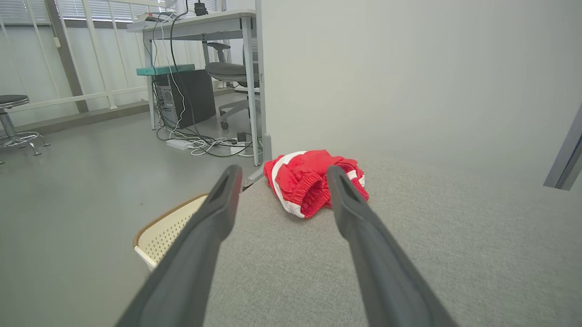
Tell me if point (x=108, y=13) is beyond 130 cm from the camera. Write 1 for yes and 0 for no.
1

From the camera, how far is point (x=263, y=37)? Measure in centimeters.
around 86.4 cm

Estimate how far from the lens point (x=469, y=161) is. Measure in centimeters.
around 67.1 cm

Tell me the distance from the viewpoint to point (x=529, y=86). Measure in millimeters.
around 540 mm

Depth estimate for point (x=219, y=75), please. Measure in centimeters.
around 174.3 cm

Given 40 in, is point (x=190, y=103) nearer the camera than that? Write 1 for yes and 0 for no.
0

